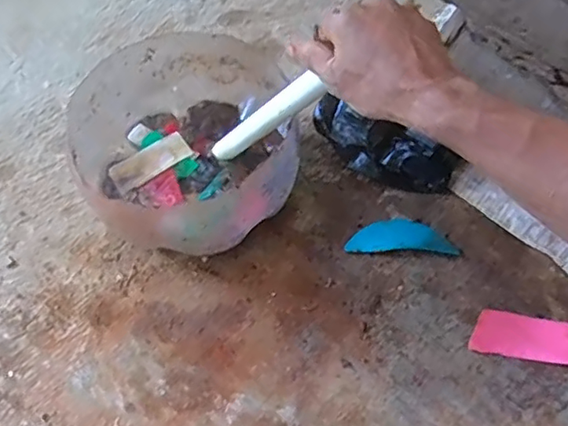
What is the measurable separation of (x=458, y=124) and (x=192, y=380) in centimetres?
36.1

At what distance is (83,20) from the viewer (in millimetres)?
860

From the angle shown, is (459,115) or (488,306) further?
(488,306)

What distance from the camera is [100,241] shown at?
66.3 centimetres

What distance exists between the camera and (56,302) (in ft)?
2.043

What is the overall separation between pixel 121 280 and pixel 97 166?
0.147 m

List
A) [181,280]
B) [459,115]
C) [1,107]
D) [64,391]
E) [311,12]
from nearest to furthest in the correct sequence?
[459,115] → [64,391] → [181,280] → [1,107] → [311,12]

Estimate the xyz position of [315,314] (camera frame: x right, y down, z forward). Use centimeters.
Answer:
(3.3, 10.8, 60.7)

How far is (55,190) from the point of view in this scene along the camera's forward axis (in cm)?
70.4

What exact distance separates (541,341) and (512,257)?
100 mm

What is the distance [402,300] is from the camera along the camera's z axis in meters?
0.611

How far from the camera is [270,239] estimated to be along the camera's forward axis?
657 mm

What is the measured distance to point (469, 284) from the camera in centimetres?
61.6

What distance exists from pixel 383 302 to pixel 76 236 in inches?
14.16

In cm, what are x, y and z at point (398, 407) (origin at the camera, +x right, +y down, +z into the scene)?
(11.1, 18.8, 55.3)

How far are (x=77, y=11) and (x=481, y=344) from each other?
0.733 metres

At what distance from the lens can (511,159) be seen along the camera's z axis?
1.234 ft

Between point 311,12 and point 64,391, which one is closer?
point 64,391

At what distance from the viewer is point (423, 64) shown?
411 millimetres

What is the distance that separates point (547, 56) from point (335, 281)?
30.6 cm

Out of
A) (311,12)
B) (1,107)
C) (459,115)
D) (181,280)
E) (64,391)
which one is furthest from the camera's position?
(311,12)

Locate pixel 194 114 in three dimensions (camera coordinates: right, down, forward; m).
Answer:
(-0.112, -0.123, 0.717)
